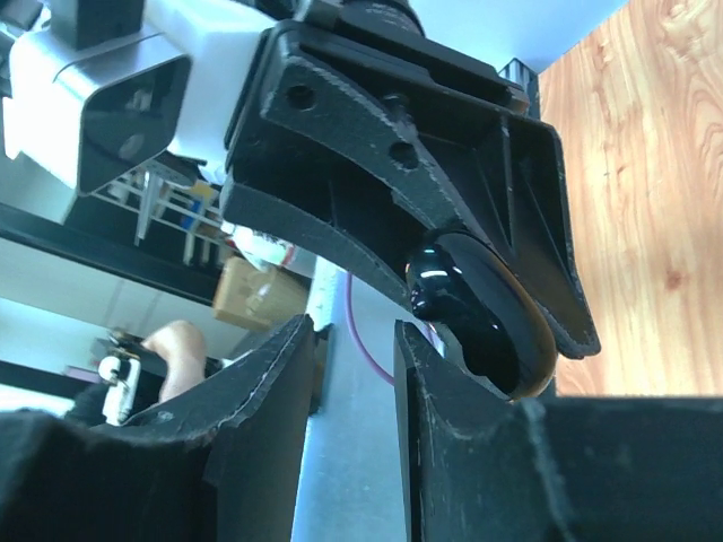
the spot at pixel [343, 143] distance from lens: 140 millimeters
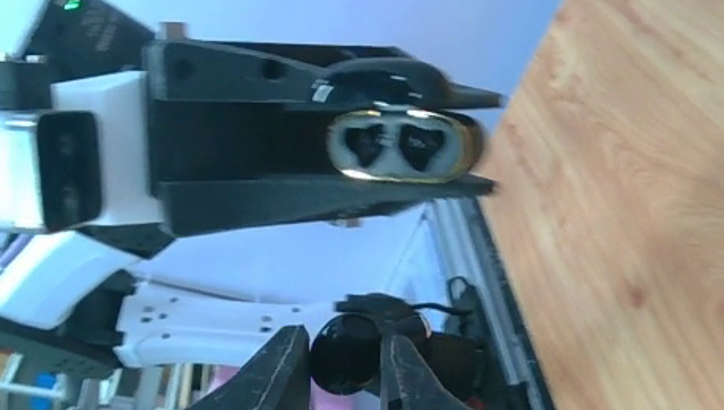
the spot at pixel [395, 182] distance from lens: 241 millimeters
